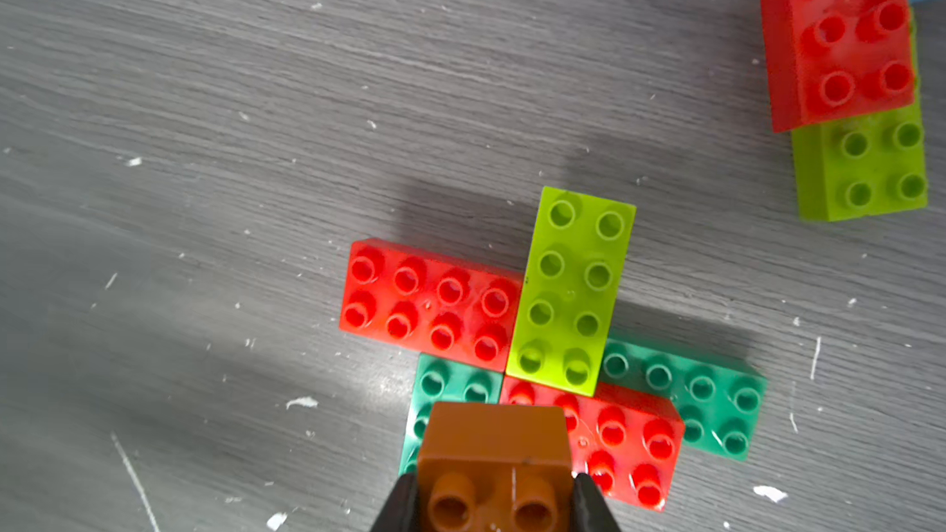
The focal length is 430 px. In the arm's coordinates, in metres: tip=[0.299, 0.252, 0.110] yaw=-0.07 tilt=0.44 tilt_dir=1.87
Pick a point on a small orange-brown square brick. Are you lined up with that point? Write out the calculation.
Small orange-brown square brick: at (493, 457)
Going straight down, the gripper lands at: (501, 493)
Gap right in the picture ≈ 0.000 m
Gap up in the picture ≈ 0.013 m
Picture right, in the arm's axes = (cos(yaw), sin(yaw)) = (cos(-0.07), sin(-0.07)) = (0.998, -0.070)
Picture up, in the arm's axes = (-sin(yaw), cos(yaw)) = (0.070, 0.998)
Move = gap right × picture right + gap up × picture up = 0.000 × (0.998, -0.070) + 0.013 × (0.070, 0.998) = (0.001, 0.013) m
Target = tip + move = (0.299, 0.252) + (0.001, 0.013) = (0.300, 0.265) m
Length of the move = √(0.001² + 0.013²) = 0.013 m
Lined up (within 0.02 m)? 0.013 < 0.02, so yes
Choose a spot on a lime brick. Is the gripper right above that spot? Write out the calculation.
Lime brick: at (583, 226)
Going straight down, the gripper lands at: (501, 493)
Gap right in the picture ≈ 0.018 m
Gap up in the picture ≈ 0.054 m
Picture right, in the arm's axes = (cos(yaw), sin(yaw)) = (cos(-0.07), sin(-0.07)) = (0.998, -0.070)
Picture up, in the arm's axes = (-sin(yaw), cos(yaw)) = (0.070, 0.998)
Move = gap right × picture right + gap up × picture up = 0.018 × (0.998, -0.070) + 0.054 × (0.070, 0.998) = (0.022, 0.053) m
Target = tip + move = (0.299, 0.252) + (0.022, 0.053) = (0.321, 0.305) m
Length of the move = √(0.022² + 0.053²) = 0.057 m
Lined up (within 0.02 m)? 0.057 ≥ 0.02, so no
